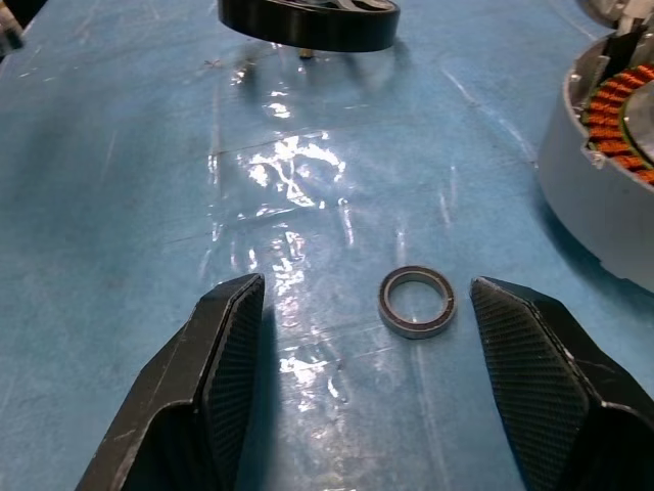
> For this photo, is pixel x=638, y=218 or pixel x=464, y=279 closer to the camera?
pixel x=638, y=218
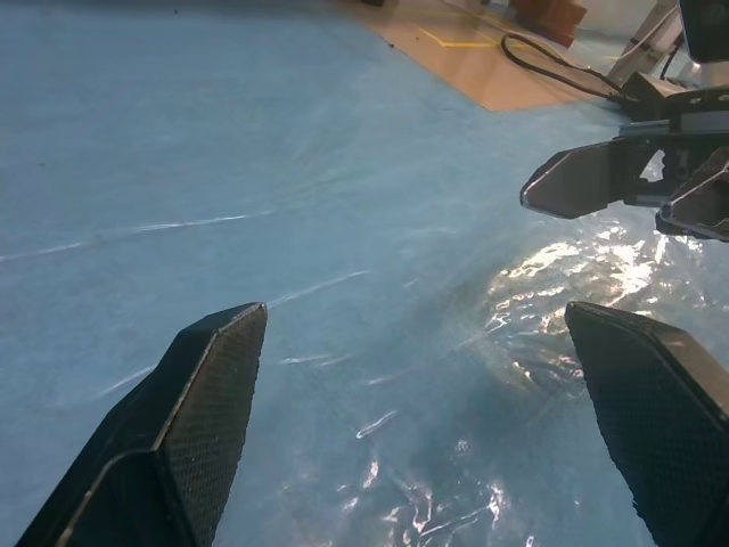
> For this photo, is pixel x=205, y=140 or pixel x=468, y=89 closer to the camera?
pixel x=205, y=140
